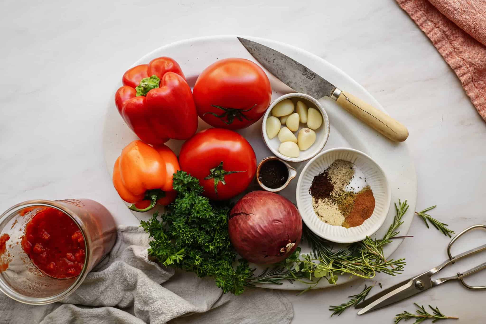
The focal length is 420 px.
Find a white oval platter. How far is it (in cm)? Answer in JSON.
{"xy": [338, 127], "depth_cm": 49.9}
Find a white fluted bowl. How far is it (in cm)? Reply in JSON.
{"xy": [371, 181], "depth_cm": 49.2}
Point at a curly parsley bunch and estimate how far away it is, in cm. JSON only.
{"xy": [197, 237], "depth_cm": 43.2}
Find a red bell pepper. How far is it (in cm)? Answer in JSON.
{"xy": [157, 101], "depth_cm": 41.7}
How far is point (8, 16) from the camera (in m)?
0.52
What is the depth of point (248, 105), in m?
0.44
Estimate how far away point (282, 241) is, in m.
0.43
